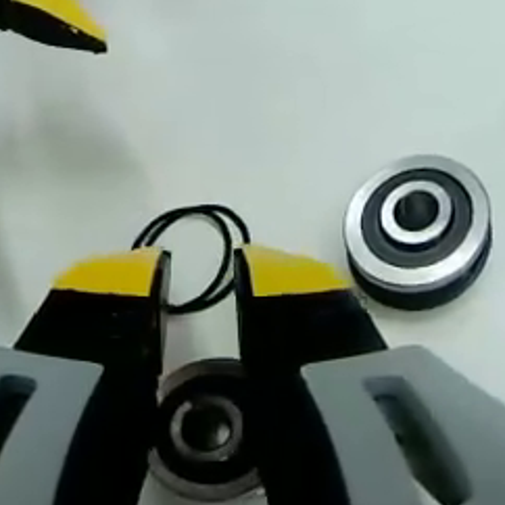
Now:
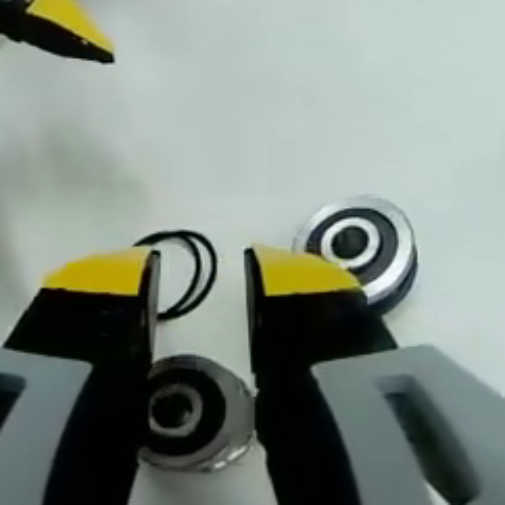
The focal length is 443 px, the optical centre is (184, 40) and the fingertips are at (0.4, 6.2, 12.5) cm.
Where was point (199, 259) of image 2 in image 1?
[228, 237]
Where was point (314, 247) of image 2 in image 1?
[372, 215]
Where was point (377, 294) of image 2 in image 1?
[446, 277]
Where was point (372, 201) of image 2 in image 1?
[438, 161]
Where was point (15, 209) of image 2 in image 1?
[10, 195]
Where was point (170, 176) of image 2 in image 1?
[172, 153]
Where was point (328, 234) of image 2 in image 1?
[390, 201]
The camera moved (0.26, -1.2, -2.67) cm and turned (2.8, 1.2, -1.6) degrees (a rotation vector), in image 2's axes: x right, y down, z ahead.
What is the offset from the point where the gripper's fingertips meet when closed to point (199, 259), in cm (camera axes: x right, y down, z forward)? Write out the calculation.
Match in image 1: (228, 237)
Lens distortion: too large to triangulate
Estimated depth ~ 17.0 cm
Right of the camera ~ 0.6 cm
Down from the camera ~ 9.2 cm
Offset = (right, down, depth) - fingertips = (0.6, 9.2, 17.0) - (0.4, 6.2, 12.5) = (0.2, 3.0, 4.5) cm
Between the fingers? no
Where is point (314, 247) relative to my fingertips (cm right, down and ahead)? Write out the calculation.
Match in image 1: (372, 215)
Lens distortion: too large to triangulate
Estimated depth ~ 13.4 cm
Right of the camera ~ 4.4 cm
Down from the camera ~ 7.0 cm
Offset = (right, down, depth) - fingertips = (4.4, 7.0, 13.4) - (0.4, 6.2, 12.5) = (4.0, 0.8, 0.9) cm
Between the fingers? maybe
